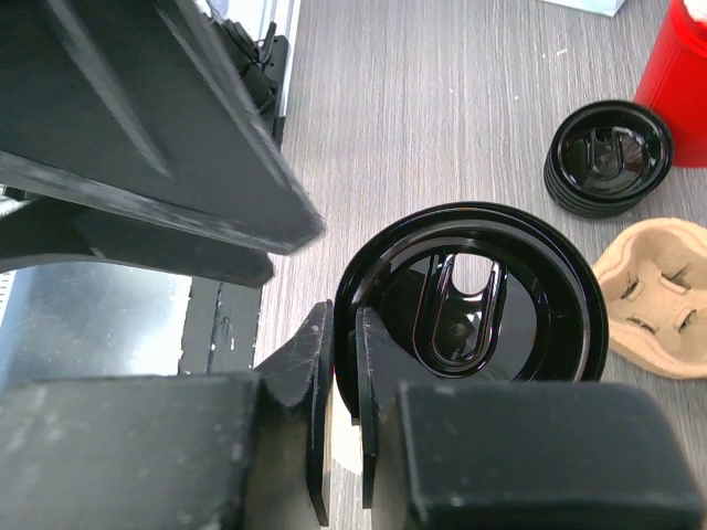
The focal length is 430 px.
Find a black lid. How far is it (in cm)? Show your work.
Position in the image: (610, 155)
Opposite edges: (566, 118), (644, 196)
Size in the image = √((644 − 566)² + (196 − 118)²) = 110 px
Physical size ≈ 8.8 cm
Depth = focal length × physical size / size in the image = 430 × 8.8 / 110 = 34.4 cm
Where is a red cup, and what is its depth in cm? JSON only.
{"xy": [674, 83], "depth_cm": 31.5}
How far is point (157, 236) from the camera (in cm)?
16.9
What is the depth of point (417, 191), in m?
0.473
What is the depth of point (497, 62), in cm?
48.1
